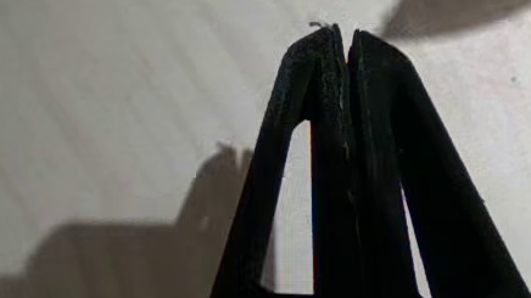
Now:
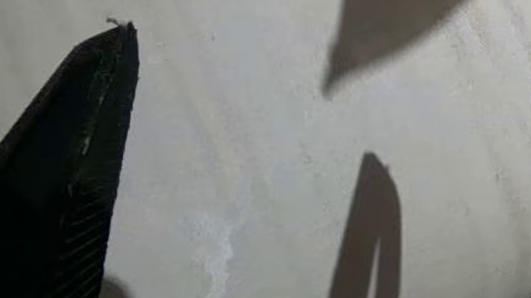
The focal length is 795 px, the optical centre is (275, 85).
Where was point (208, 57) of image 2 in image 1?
hidden
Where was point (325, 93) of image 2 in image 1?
hidden
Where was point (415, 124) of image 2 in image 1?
out of view
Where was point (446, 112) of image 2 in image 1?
out of view
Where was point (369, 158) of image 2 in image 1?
out of view
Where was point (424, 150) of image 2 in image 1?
out of view
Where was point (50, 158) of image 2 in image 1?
on the gripper
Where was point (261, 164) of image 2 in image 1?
out of view
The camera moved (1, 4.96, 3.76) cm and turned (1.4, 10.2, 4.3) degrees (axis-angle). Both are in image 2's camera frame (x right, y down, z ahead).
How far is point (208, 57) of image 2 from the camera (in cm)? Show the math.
Match in image 1: hidden, so can't triangulate
Depth by eye ≈ 18.4 cm
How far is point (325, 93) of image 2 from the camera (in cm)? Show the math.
Match in image 1: hidden, so can't triangulate
Depth by eye ≈ 18.9 cm
